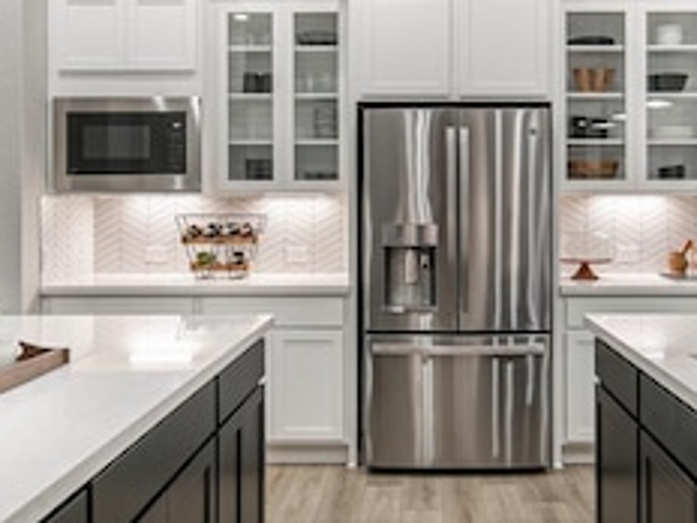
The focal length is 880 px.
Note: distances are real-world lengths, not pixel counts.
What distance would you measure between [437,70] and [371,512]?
209 centimetres

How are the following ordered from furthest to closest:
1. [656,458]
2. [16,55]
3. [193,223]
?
[193,223]
[16,55]
[656,458]

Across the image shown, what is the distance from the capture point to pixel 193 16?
170 inches

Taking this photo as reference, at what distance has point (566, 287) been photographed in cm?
423

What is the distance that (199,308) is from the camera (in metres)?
4.36

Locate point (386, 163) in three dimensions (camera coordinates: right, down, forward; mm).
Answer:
(195, -480, 4210)

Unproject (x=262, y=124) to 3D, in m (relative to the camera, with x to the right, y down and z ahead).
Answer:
(-0.43, -0.72, 4.55)

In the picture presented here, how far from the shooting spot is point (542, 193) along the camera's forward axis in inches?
164

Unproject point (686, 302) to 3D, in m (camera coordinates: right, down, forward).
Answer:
(1.67, 0.19, 4.19)

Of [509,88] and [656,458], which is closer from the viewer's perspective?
[656,458]

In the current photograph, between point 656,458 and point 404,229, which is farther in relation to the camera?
point 404,229

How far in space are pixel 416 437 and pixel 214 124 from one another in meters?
1.86

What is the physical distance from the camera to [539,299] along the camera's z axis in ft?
13.7

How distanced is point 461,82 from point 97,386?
9.31ft

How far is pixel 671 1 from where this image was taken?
14.2 feet

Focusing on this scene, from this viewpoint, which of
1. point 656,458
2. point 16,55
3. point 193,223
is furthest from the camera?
point 193,223

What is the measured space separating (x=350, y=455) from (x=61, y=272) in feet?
5.56

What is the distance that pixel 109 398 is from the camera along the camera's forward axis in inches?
70.3

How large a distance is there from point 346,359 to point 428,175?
98 centimetres

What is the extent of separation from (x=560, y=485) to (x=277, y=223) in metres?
2.02

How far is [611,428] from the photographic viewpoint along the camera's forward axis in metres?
2.66

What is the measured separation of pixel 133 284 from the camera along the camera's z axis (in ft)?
14.2
